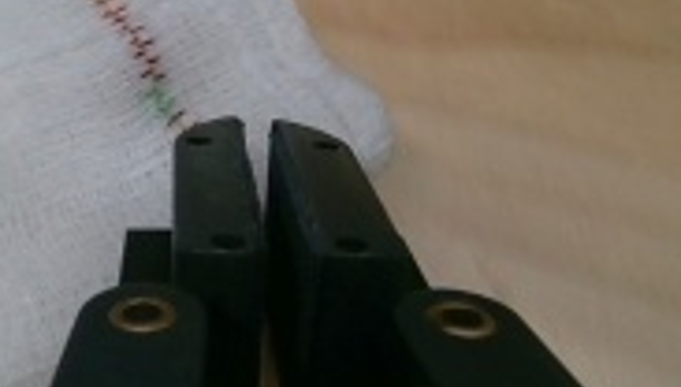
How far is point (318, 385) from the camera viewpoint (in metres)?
0.080

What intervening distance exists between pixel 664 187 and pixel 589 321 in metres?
0.025

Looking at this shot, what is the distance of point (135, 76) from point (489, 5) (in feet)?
0.202

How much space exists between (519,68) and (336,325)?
0.232 ft

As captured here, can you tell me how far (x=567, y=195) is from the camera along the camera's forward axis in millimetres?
124

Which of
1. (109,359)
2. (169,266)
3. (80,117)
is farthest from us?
(80,117)

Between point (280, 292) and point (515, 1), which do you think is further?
point (515, 1)

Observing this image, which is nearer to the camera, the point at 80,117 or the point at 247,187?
the point at 247,187

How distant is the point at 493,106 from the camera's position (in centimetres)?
13.0

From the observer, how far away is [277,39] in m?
0.117

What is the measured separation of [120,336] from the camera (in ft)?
0.216

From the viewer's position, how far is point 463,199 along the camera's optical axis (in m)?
0.122

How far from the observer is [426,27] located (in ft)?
0.448

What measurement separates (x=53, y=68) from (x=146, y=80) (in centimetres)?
1.4

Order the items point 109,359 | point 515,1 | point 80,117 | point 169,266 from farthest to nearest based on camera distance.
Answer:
1. point 515,1
2. point 80,117
3. point 169,266
4. point 109,359

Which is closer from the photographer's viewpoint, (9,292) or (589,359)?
(9,292)

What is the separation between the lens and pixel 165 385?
0.201 feet

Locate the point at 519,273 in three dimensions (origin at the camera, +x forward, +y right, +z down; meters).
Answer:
(0.117, 0.024, 0.011)

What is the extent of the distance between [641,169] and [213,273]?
76 millimetres

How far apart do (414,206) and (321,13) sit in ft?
0.122

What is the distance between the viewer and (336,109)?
0.364ft

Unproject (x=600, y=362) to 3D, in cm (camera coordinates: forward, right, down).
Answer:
(11.2, 3.3, 2.2)

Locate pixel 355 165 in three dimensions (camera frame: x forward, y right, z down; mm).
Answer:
(93, 1, -3)
